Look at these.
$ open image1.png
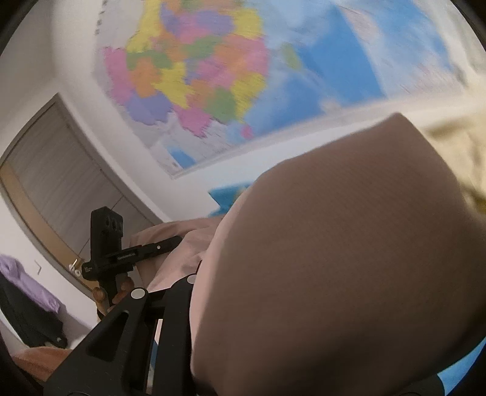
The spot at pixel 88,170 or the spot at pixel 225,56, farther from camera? spot at pixel 88,170
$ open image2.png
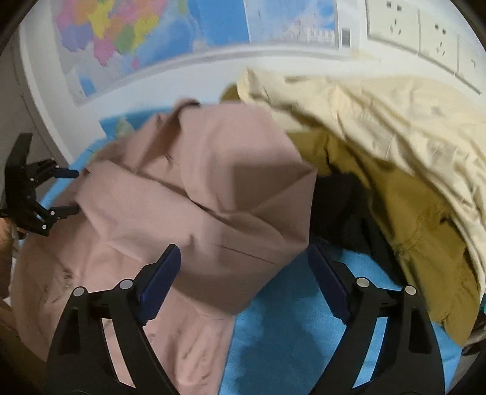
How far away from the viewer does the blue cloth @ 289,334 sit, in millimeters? 126
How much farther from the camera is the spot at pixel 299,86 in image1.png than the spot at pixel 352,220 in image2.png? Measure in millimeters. 93
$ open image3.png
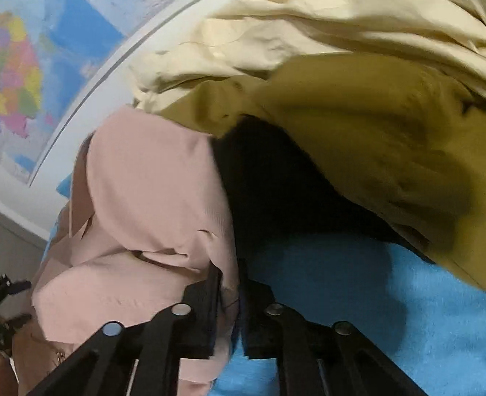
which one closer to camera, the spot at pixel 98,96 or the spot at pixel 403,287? spot at pixel 403,287
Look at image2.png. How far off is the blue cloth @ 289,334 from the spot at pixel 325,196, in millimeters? 124
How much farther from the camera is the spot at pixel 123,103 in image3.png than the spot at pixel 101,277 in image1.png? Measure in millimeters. 104
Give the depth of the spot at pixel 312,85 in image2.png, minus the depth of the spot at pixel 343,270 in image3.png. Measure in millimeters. 60
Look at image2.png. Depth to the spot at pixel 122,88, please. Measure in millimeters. 351
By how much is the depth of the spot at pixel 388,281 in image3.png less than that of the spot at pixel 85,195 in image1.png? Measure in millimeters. 956
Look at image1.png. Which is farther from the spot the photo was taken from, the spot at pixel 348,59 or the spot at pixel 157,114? spot at pixel 157,114
